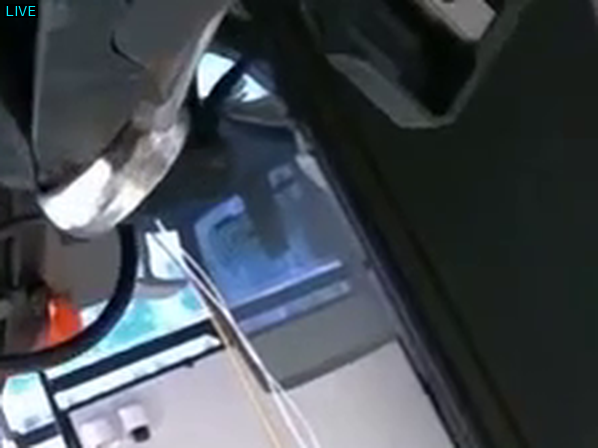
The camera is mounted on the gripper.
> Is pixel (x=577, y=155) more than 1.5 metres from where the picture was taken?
Yes.
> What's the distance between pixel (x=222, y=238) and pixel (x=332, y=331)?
Around 0.43 metres.
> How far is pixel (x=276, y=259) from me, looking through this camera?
Around 2.66 metres.
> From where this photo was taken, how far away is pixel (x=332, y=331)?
Around 2.66 metres.
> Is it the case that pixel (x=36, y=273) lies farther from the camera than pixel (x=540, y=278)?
No.
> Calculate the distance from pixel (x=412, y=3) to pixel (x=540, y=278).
Around 2.65 metres.
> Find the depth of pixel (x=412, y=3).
Around 0.25 metres.
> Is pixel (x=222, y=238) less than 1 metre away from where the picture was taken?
No.
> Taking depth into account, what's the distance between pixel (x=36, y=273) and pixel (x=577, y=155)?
Around 2.70 metres.
